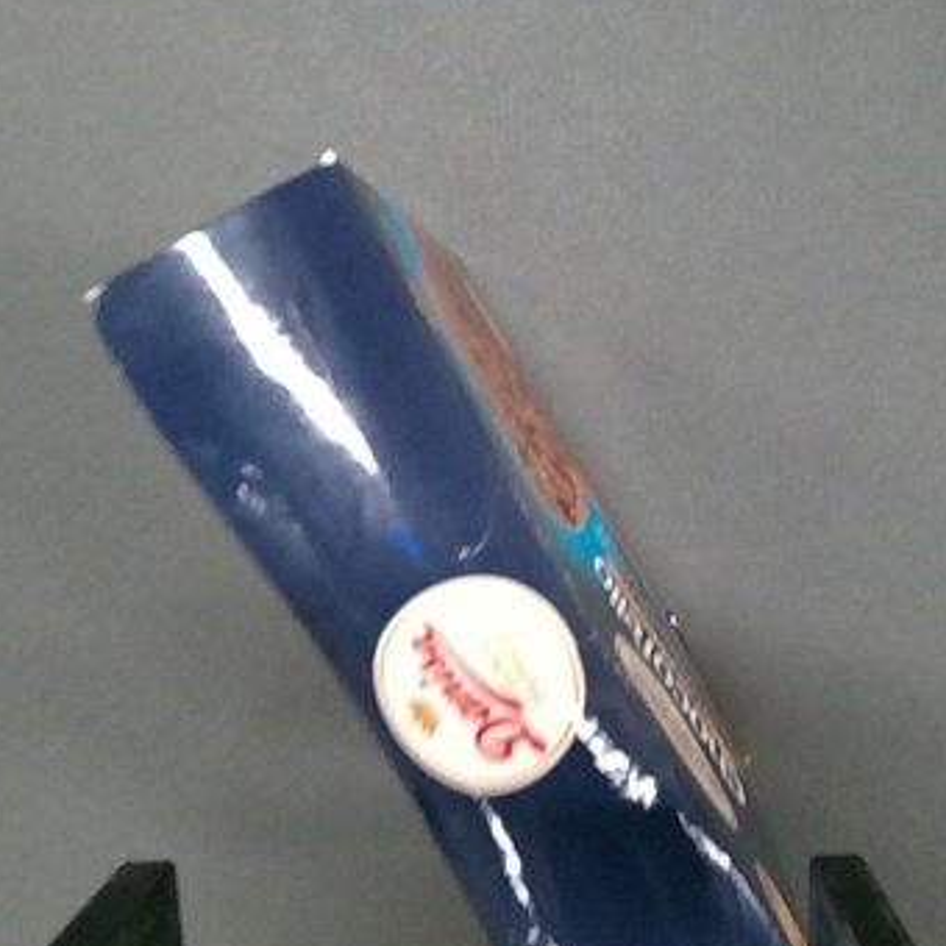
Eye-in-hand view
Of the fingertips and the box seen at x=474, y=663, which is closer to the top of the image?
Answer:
The box seen at x=474, y=663
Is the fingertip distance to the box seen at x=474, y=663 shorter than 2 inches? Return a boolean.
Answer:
True
